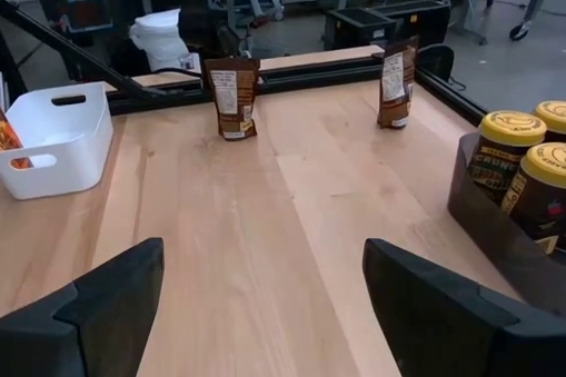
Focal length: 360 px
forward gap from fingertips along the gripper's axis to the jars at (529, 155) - 18.4 cm.
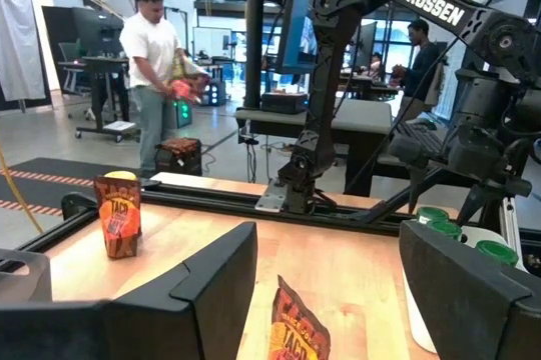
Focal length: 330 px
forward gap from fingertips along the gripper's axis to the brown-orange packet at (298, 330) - 11.5 cm.
